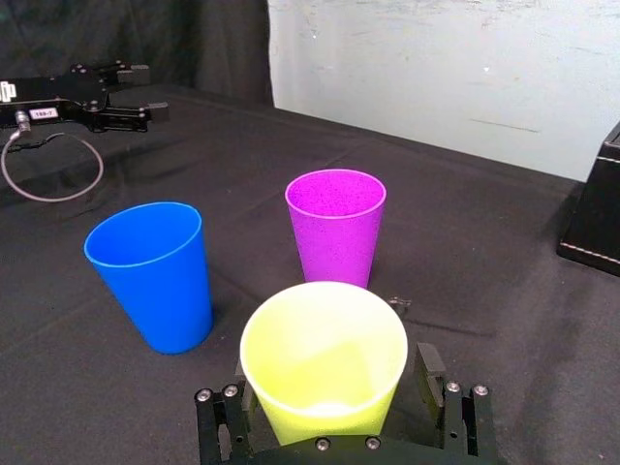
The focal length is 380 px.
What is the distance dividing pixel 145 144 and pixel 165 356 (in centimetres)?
39.7

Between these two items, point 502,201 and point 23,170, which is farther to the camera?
point 23,170

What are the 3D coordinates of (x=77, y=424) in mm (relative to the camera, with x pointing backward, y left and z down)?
(-207, 129, 102)

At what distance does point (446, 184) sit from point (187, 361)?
312mm

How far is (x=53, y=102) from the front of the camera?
1.167 feet

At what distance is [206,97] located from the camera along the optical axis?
0.73 metres

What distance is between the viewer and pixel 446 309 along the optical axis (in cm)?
26.5

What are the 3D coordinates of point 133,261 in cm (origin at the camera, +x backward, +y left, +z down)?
(-24.4, 11.6, 1.4)

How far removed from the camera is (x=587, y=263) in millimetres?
293

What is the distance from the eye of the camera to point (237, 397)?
0.15 metres

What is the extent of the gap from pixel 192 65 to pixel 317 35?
11.62 inches

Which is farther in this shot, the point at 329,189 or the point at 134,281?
the point at 329,189

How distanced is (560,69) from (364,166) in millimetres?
382

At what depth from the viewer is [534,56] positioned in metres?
0.59

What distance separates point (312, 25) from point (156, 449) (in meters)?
0.88

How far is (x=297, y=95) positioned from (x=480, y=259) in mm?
791

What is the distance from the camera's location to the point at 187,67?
0.87 metres

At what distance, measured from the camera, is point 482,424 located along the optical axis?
13.9cm

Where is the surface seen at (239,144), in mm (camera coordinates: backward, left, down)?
(-530, 103, -131)

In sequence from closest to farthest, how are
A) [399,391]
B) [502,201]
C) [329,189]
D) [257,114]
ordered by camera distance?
[399,391]
[329,189]
[502,201]
[257,114]

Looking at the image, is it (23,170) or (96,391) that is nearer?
(96,391)

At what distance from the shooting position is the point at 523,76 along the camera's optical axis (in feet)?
2.02

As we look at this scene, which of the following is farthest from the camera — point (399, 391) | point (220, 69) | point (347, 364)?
point (220, 69)
